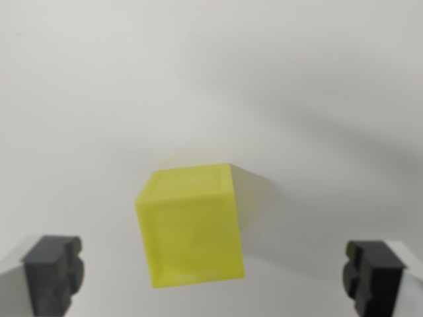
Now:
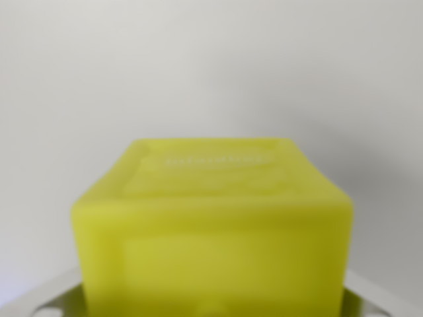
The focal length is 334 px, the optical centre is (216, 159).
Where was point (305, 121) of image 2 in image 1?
[324, 193]
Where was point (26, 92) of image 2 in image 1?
out of view
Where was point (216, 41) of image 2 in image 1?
[183, 100]
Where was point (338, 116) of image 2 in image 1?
[370, 182]
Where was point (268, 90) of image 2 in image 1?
[265, 158]
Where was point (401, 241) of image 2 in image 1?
out of view
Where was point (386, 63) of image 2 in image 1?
out of view
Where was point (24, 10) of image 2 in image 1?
out of view
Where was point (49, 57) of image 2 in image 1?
out of view
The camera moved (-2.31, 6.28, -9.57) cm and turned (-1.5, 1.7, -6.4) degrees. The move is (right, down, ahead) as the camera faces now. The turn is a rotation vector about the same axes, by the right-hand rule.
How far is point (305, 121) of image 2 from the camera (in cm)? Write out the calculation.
In image 1: (324, 193)
Lens distortion: small
With the camera's turn undone = (324, 193) rotated by (1.5, -1.7, 6.4) degrees = (309, 195)
Parallax in y = 195 - 121 = 74 px
Pixels from centre = 195 - 159 = 36 px
Depth = (focal length * move down - pixels from centre * move ahead) / parallax = (334 * 6.28 - 36 * (-9.57)) / 74 = (2097.52 - (-344.52)) / 74 = 2442.04 / 74 = 33.0 cm
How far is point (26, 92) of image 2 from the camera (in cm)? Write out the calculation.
In image 1: out of view, so can't triangulate
Estimated depth ~ 32.3 cm
